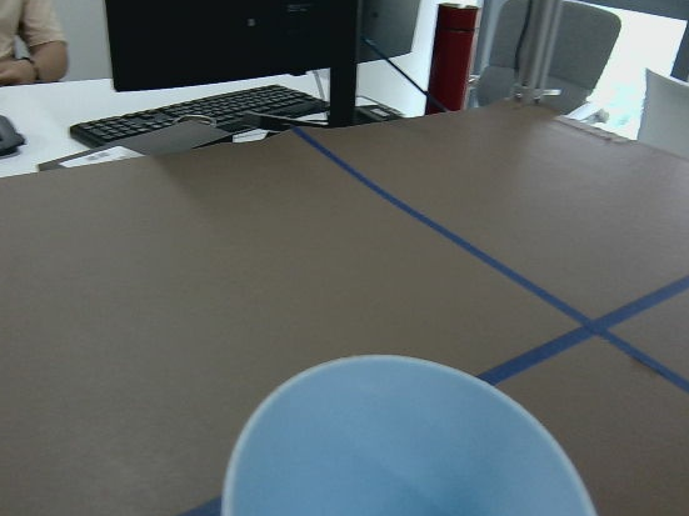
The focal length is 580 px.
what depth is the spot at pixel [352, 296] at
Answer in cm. 39.4 cm.
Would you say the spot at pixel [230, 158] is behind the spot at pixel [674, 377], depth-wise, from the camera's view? yes
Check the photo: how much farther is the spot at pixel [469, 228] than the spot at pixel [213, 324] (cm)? Around 14.4 cm deeper.
